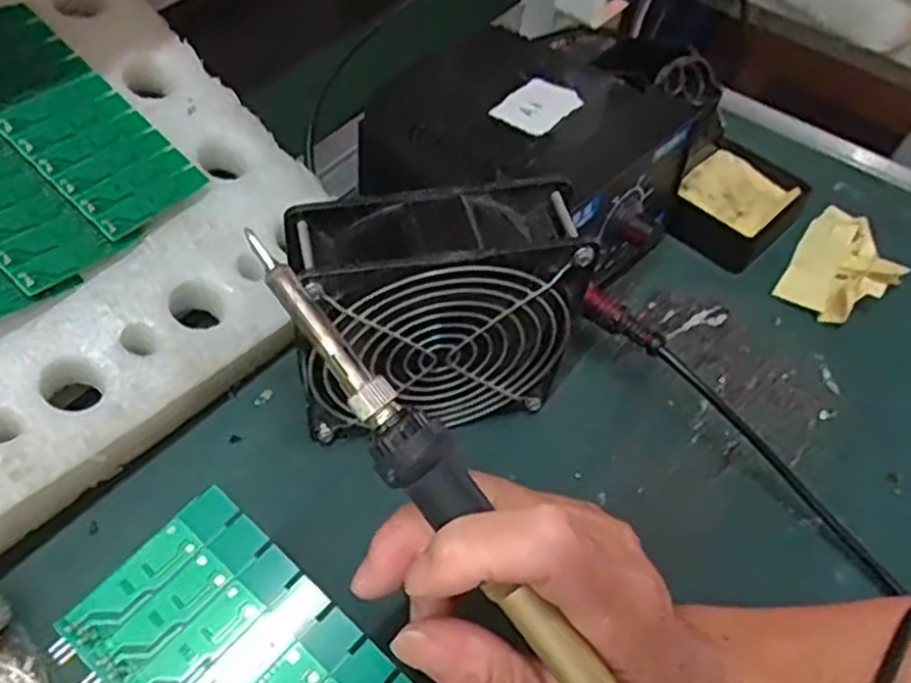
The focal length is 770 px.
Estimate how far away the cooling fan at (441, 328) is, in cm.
34.1
